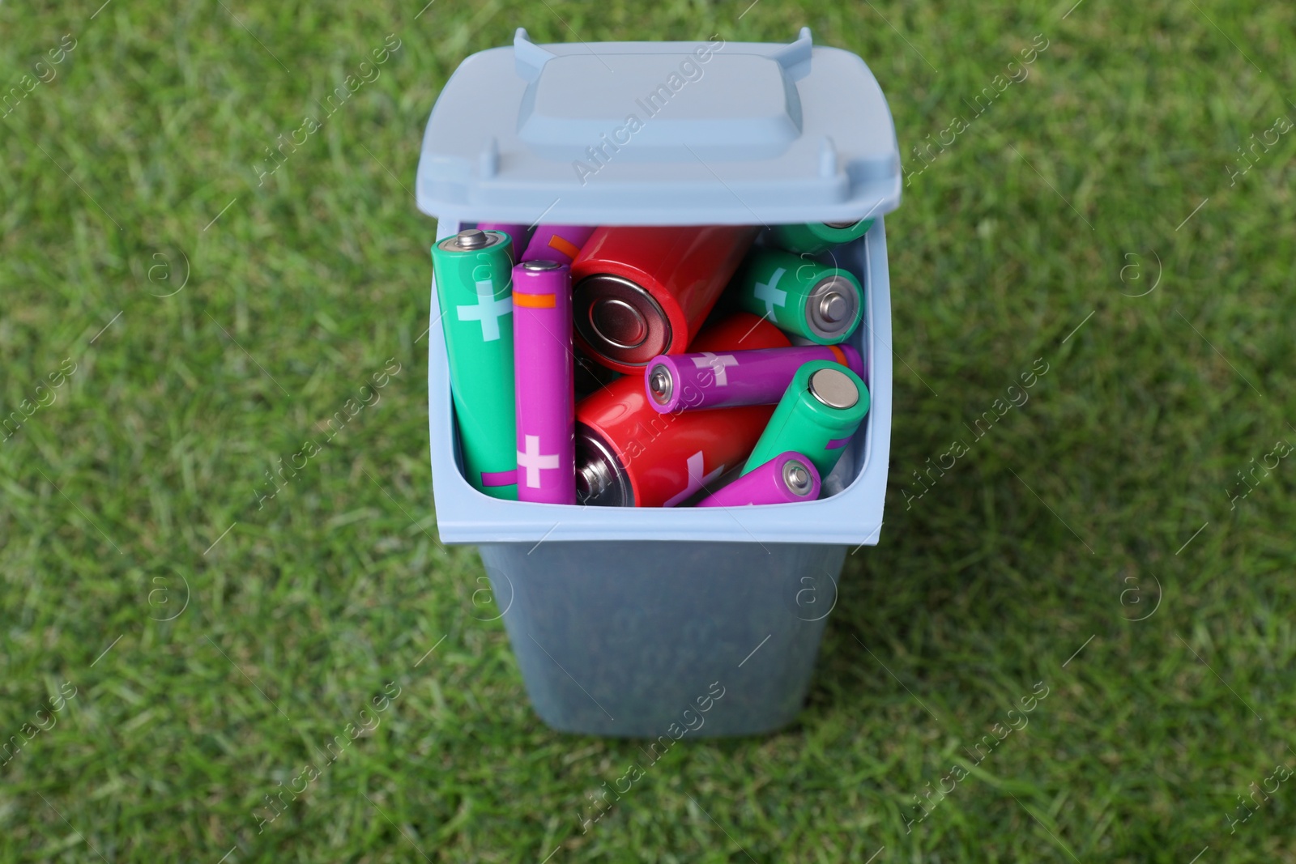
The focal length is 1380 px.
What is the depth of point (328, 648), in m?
0.347
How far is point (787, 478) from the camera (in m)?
0.250
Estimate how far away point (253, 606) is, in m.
0.353
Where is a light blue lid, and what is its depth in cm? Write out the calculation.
Location: (658, 136)
Endpoints: (425, 136), (892, 132)
Size in the image = sqrt((892 - 425)^2 + (136 - 132)^2) = 467 px
Actual size ≈ 7.9 cm
Depth = focal length * actual size / size in the image = 1380 * 7.9 / 467 = 23.3 cm
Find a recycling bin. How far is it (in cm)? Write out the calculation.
Location: (665, 163)
Endpoints: (665, 44), (671, 738)
Size in the image = sqrt((671 - 665)^2 + (738 - 44)^2) = 694 px
Actual size ≈ 12.4 cm
Depth = focal length * actual size / size in the image = 1380 * 12.4 / 694 = 24.7 cm
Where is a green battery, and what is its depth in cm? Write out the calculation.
Location: (481, 352)
Endpoints: (471, 228), (494, 495)
Size in the image = sqrt((494 - 471)^2 + (495 - 228)^2) = 268 px
Actual size ≈ 4.8 cm
Depth = focal length * actual size / size in the image = 1380 * 4.8 / 268 = 24.7 cm
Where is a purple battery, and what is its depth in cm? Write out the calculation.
Location: (544, 380)
Endpoints: (539, 261), (547, 501)
Size in the image = sqrt((547 - 539)^2 + (501 - 261)^2) = 240 px
Actual size ≈ 4.3 cm
Depth = focal length * actual size / size in the image = 1380 * 4.3 / 240 = 24.7 cm
